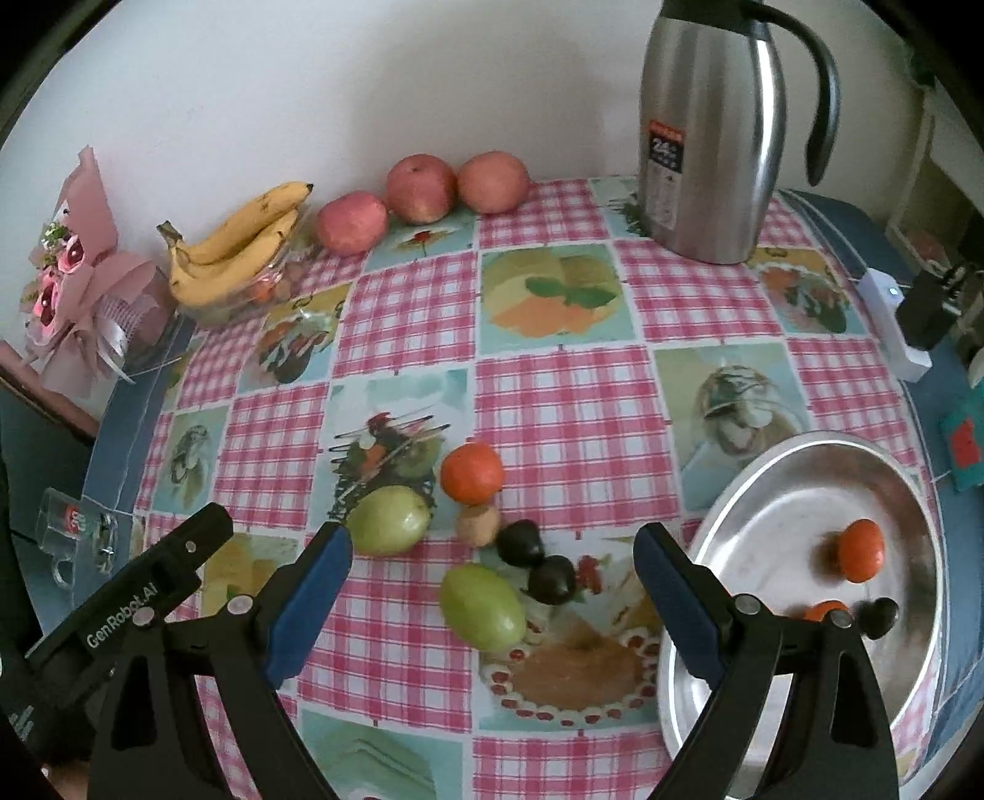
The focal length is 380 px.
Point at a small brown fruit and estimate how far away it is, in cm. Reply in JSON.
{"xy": [478, 524], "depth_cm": 19.7}
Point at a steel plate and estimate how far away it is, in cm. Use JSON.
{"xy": [731, 499], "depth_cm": 16.3}
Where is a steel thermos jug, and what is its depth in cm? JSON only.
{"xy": [706, 135], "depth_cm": 17.6}
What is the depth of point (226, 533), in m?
0.138
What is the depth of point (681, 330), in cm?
24.5
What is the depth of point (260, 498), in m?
0.257
